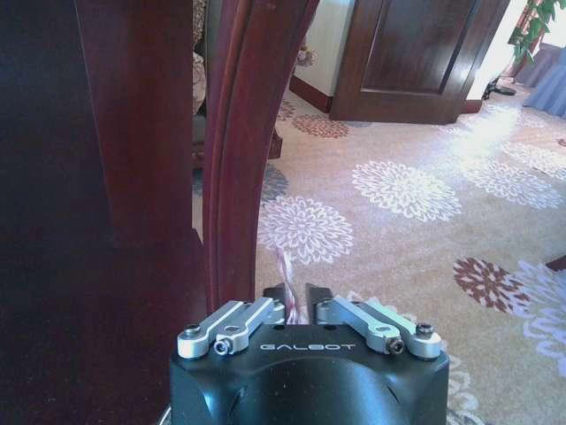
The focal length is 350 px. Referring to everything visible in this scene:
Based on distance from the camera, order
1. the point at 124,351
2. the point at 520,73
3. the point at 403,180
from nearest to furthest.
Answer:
the point at 124,351, the point at 403,180, the point at 520,73

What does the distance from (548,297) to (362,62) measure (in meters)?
1.322

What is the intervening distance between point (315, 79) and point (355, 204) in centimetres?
109.4

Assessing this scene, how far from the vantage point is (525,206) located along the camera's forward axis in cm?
142.0

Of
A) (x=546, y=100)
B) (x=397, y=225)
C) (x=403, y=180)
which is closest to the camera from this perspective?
(x=397, y=225)

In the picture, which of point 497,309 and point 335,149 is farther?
point 335,149

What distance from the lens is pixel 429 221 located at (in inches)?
48.04

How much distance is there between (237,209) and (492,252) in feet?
3.369

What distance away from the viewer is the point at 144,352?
60.1cm

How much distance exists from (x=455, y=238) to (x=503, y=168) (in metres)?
0.823

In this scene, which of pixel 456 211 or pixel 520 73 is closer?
pixel 456 211

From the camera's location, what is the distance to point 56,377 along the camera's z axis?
54.9 cm

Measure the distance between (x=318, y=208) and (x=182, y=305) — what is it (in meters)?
0.625

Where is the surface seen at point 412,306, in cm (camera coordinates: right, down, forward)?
(34.4, 23.8, 89.0)

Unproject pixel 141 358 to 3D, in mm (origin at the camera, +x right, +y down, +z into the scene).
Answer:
(-238, 247, 593)

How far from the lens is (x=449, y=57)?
1882 millimetres

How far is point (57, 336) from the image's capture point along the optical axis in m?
0.595

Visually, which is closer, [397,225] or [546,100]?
[397,225]

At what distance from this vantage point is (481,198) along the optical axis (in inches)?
55.80

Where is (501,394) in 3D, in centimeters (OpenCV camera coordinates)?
(47.3, 38.2, 73.0)

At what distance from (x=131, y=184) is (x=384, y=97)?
5.203 feet

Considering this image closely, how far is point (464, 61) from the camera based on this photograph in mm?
1922

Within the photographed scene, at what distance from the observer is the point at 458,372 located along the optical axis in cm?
75.8
